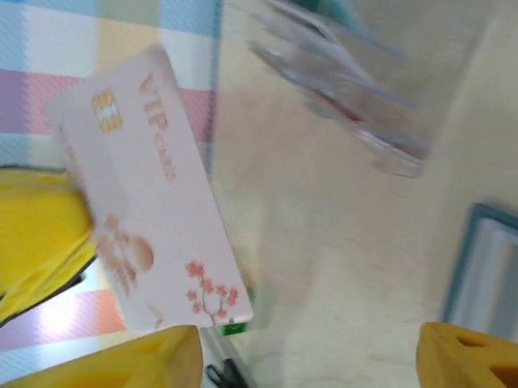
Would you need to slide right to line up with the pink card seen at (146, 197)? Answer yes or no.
No.
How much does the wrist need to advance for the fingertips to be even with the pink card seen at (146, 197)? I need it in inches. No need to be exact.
2in.
